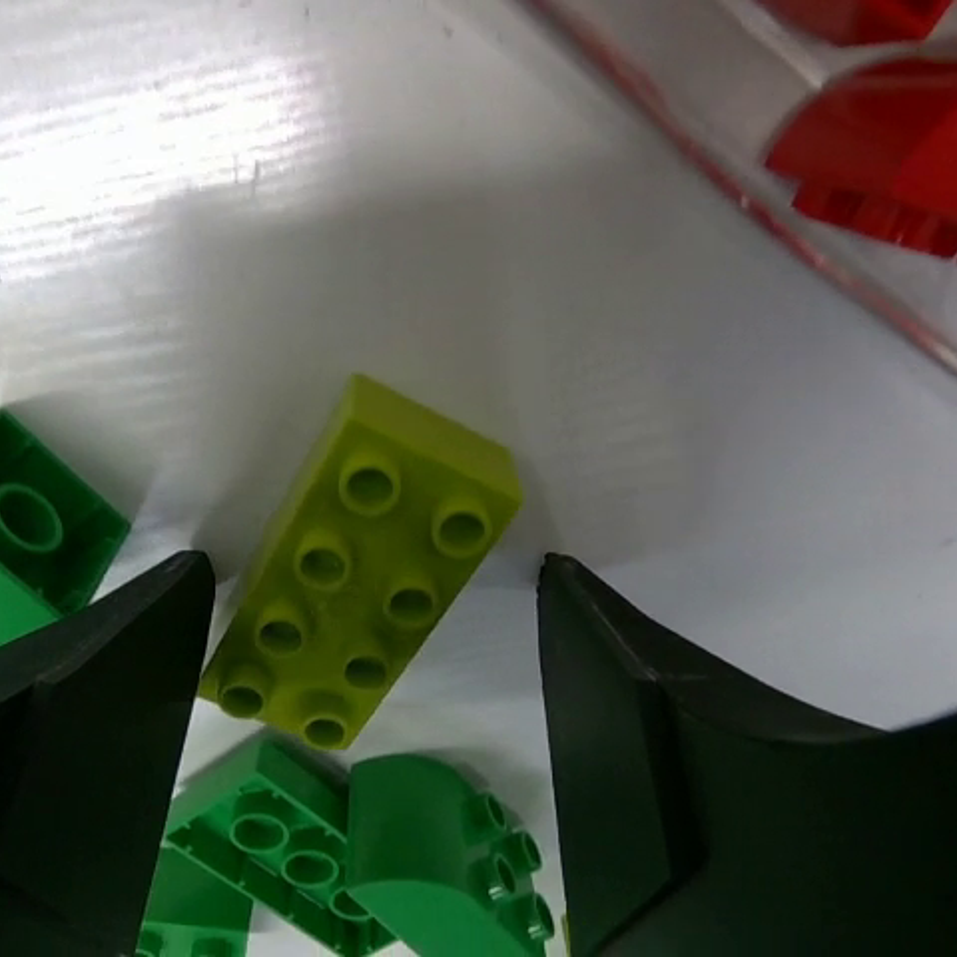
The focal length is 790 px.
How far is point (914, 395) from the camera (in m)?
0.13
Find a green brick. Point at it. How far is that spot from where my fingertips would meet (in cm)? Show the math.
Where the fingertips would meet: pixel (358, 573), depth ~ 14.9 cm
Green brick: pixel (260, 818), depth ~ 17.5 cm
Forward = object depth - fingertip depth = 17.5 - 14.9 = 2.6 cm
Right of the fingertips ~ -2.3 cm
Down from the fingertips ~ 5.8 cm
Distance = sqrt(forward**2 + right**2 + down**2) = sqrt(2.6**2 + (-2.3)**2 + 5.8**2) = 6.8 cm
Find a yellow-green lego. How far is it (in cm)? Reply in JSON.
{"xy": [401, 499], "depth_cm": 12.2}
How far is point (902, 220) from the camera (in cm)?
9.2
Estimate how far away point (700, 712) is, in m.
0.07
